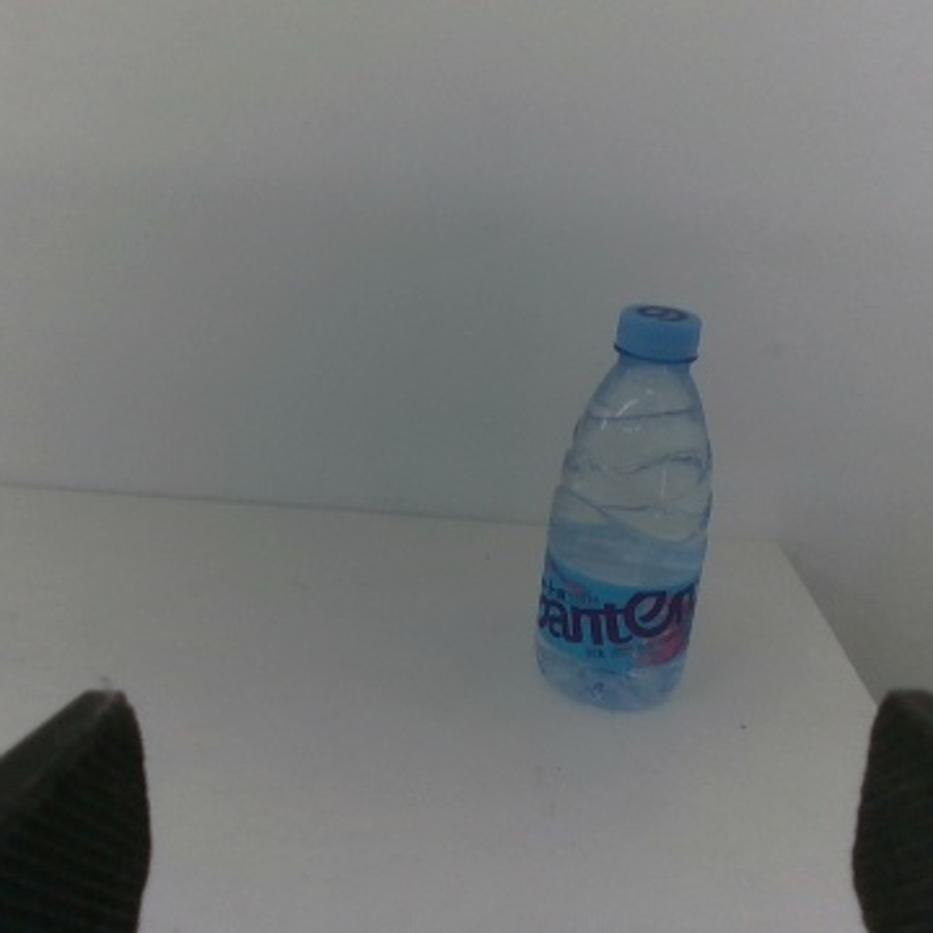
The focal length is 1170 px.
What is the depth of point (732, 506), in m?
0.64
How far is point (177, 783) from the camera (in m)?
0.42
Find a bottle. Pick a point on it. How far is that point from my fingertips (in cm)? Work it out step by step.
Where the fingertips would meet: pixel (509, 776), depth ≈ 11.9 cm
Bottle: pixel (636, 496), depth ≈ 44.2 cm
Ahead = object depth − fingertip depth = 44.2 − 11.9 = 32.3 cm
Right of the fingertips ≈ 6.6 cm
Down from the fingertips ≈ -1.9 cm
Straight-line distance = √(ahead² + right² + down²) = √(32.3² + 6.6² + (-1.9)²) = 33.0 cm
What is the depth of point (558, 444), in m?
0.63
